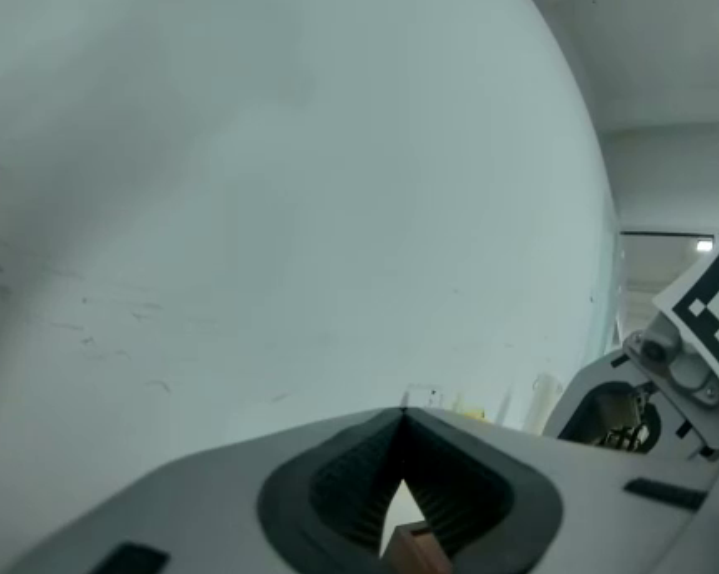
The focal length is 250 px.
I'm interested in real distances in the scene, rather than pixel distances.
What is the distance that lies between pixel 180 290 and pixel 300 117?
22.8 cm

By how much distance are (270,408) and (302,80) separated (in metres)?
0.392

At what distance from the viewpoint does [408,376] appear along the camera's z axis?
38.2cm

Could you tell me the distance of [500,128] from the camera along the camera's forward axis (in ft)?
1.494

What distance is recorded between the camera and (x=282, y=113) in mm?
253

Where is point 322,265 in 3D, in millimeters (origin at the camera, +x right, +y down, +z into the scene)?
(-44, -26, 297)

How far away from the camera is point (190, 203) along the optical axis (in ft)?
0.726

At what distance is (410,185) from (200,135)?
27.2 centimetres

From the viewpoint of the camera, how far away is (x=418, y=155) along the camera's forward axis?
0.354m

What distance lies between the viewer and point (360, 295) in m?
0.327

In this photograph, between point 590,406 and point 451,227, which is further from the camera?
point 451,227

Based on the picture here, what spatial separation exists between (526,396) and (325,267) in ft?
2.448

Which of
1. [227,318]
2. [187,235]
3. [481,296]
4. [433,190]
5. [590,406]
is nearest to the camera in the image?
[590,406]

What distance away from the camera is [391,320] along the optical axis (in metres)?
0.356

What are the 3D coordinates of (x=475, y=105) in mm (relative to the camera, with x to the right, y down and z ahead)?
(223, -374, 410)

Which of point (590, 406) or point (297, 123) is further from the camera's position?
point (297, 123)

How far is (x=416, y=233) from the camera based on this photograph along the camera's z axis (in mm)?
365

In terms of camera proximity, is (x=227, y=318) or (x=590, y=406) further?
(x=227, y=318)

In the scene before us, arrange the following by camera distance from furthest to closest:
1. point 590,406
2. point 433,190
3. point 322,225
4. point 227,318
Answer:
1. point 433,190
2. point 322,225
3. point 227,318
4. point 590,406

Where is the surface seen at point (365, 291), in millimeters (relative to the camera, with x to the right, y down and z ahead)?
(7, 7, 331)

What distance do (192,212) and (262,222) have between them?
0.070 m

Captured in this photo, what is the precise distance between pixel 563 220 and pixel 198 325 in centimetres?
99.0

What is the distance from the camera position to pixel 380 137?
319 millimetres
